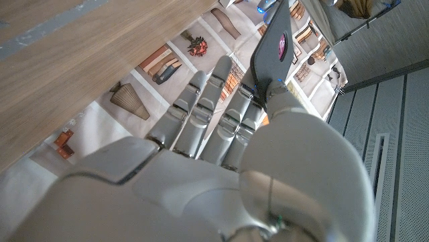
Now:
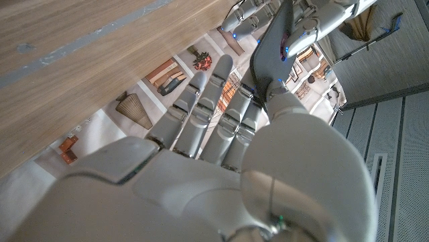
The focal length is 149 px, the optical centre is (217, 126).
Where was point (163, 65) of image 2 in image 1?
[157, 52]
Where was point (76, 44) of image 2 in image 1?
[56, 22]
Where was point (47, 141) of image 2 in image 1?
[40, 136]
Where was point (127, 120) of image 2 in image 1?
[123, 112]
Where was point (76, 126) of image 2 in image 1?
[69, 119]
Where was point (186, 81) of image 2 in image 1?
[182, 70]
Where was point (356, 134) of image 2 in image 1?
[358, 115]
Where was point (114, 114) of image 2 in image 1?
[109, 106]
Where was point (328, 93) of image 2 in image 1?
[329, 74]
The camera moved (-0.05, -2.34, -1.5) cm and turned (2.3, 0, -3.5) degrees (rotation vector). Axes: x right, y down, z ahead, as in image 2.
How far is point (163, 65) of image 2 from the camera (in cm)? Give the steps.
Match in image 1: (157, 52)
Lens distortion: small, but non-square pixels can throw off triangulation
Depth by eye ≈ 55.6 cm
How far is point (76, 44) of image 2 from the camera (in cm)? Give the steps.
Match in image 1: (56, 22)
Lens distortion: small, but non-square pixels can throw off triangulation
Depth by eye ≈ 23.4 cm
